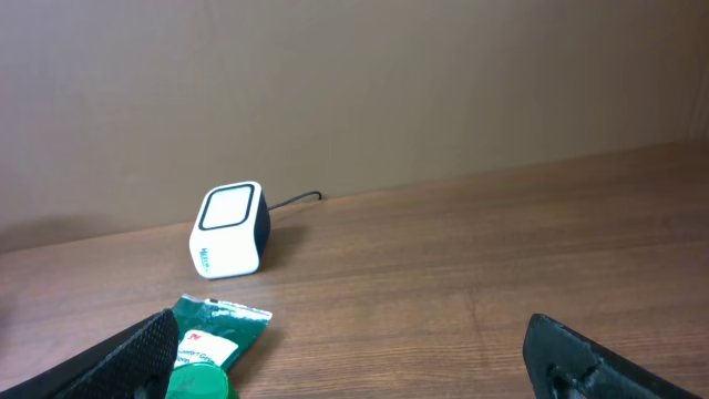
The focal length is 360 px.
How far forward of the tool tip is the green-lidded jar, along the tool axis (cm)? Leave out the unit.
=> 8.8
How far forward of the tool tip is the printed label at (x=203, y=347), along the tool axis (cm)? Leave out the unit.
=> 16.8
How far forward of the tool tip is the green package at (x=223, y=326), along the tool axis (cm)? Leave out the unit.
=> 19.8
How far does the green-lidded jar sit to either side of the jaws (cm)? Leave out the unit. Positive means right.
=> -9.9
